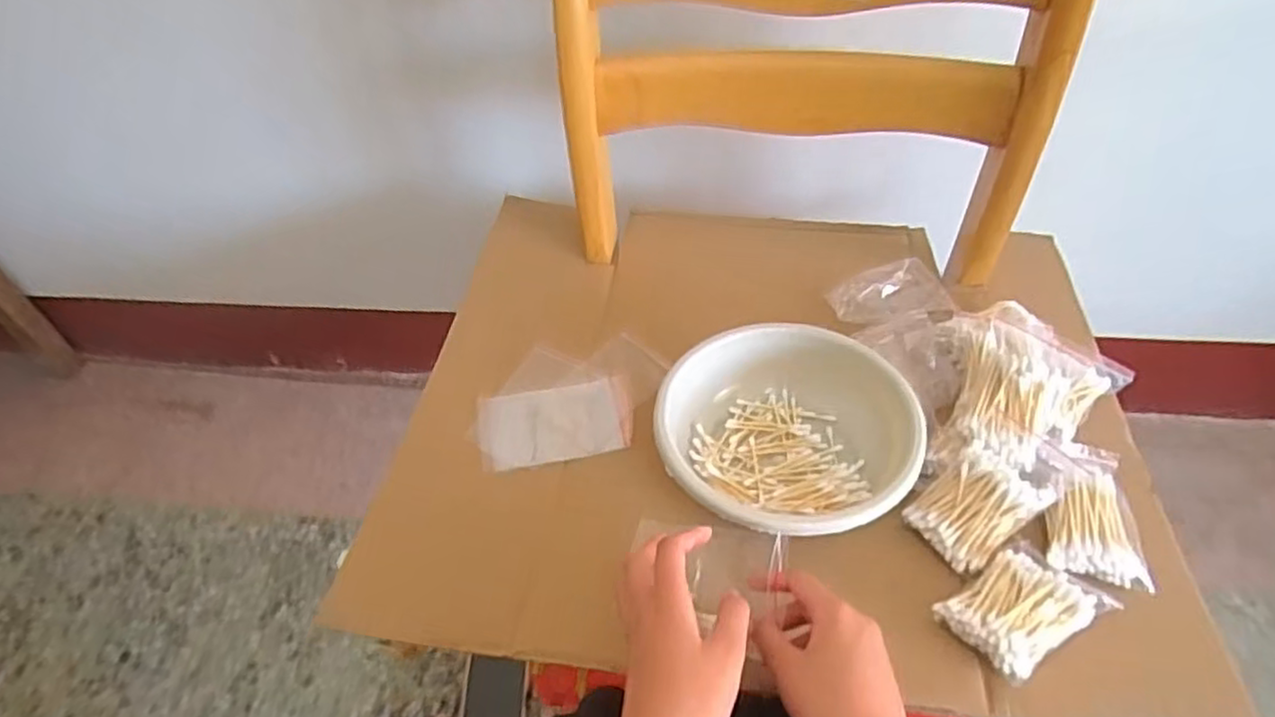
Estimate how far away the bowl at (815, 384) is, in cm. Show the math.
Edges: (653, 430), (927, 430)
Actual size ≈ 20.9 cm
Size in pixels = 927 - 653 = 274 px
Focal length ≈ 700 px
Depth = focal length * actual size / size in pixels = 700 * 20.9 / 274 = 53.4 cm
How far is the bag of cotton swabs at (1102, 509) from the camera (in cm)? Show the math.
Edges: (1067, 443), (1109, 584)
Actual size ≈ 10.6 cm
Size in pixels = sqrt((1109 - 1067)^2 + (584 - 443)^2) = 147 px
Depth = focal length * actual size / size in pixels = 700 * 10.6 / 147 = 50.5 cm
